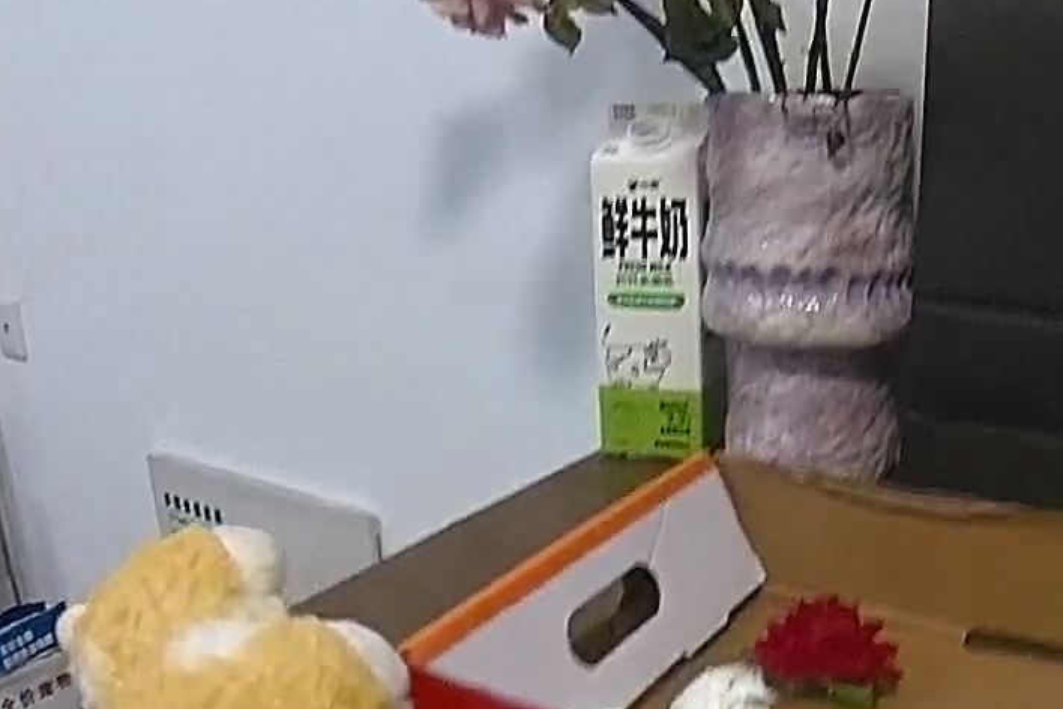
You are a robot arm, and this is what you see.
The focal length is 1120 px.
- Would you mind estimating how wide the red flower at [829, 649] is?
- The red flower at [829, 649] is approximately 4.0 centimetres in width.
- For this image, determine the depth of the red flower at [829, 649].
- The red flower at [829, 649] has a depth from the camera of 45.5 centimetres.
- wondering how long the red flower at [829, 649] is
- The overall length of the red flower at [829, 649] works out to 5.9 centimetres.
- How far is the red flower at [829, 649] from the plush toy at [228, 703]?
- The direct distance between the red flower at [829, 649] and the plush toy at [228, 703] works out to 30.2 centimetres.
